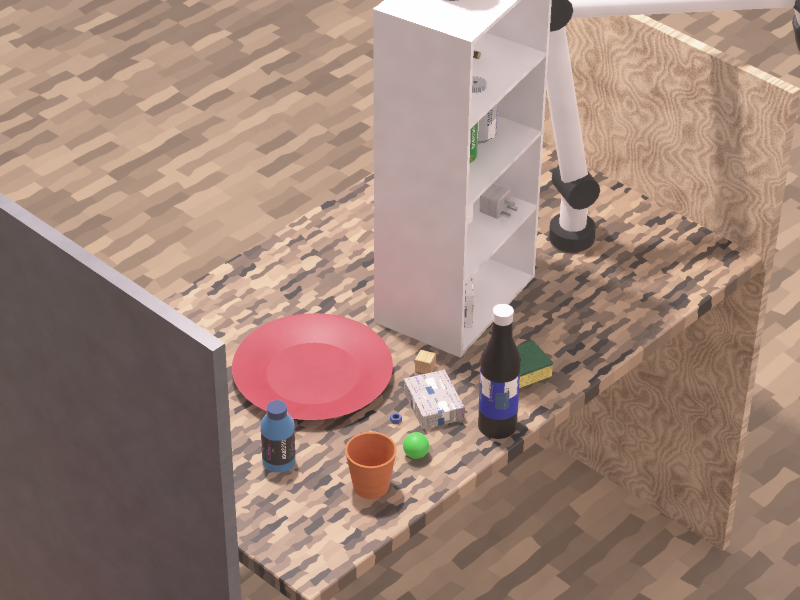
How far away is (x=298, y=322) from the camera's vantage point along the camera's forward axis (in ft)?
10.94

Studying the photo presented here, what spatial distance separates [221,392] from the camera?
249.4 cm

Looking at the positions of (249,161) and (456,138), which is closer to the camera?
(456,138)

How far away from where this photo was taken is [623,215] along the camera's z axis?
3587 mm

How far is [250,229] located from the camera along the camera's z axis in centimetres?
470.7

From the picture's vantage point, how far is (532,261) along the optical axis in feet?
11.25

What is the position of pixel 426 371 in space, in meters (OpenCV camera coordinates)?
(0.042, 0.113, 3.261)

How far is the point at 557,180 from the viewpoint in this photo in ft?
11.33

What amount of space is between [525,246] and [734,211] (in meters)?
0.37

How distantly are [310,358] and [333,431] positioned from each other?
0.17 meters

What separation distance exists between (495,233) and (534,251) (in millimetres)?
141

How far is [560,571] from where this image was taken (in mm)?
3903

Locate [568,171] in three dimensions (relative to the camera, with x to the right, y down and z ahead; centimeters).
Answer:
(27.8, -21.2, 341.0)

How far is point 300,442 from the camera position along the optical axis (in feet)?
10.31

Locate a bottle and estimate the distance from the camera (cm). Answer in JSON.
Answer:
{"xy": [277, 438], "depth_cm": 304.9}

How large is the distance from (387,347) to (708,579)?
0.96m

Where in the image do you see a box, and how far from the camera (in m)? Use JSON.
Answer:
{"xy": [433, 399], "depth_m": 3.180}

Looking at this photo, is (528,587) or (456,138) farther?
(528,587)
